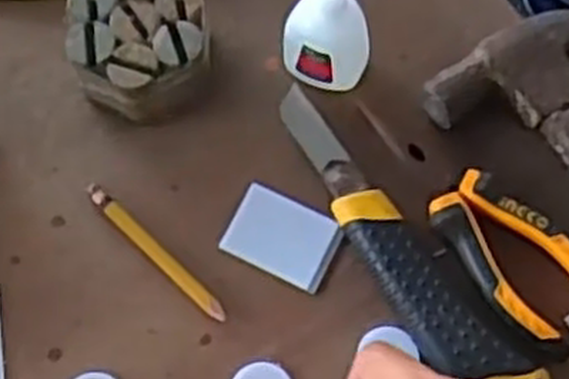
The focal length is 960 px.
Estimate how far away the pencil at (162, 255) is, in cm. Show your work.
Edge pixels: (88, 187), (225, 320)
True size across the view ~ 9.7 cm
Size in pixels = sqrt((225 - 88)**2 + (320 - 187)**2) = 191 px
Distance = focal length * true size / size in pixels = 960 * 9.7 / 191 = 48.8 cm
